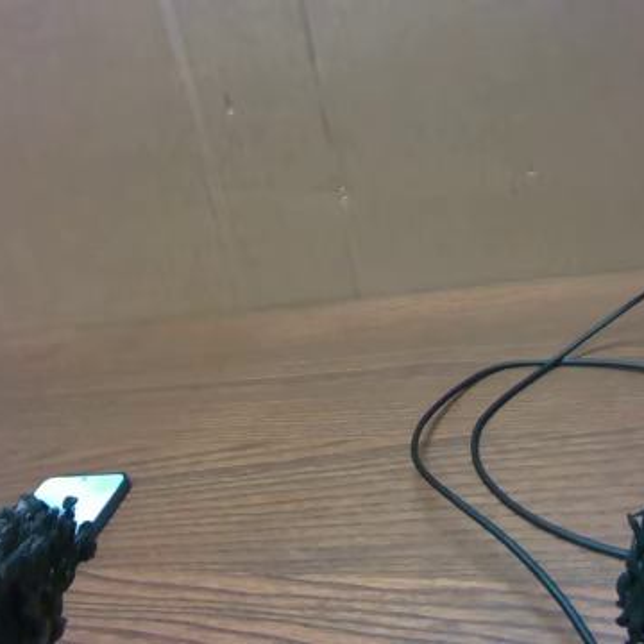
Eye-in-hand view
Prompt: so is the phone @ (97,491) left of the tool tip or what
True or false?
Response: true

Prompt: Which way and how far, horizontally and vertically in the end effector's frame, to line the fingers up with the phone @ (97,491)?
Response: left by 7.5 inches, down by 8.6 inches

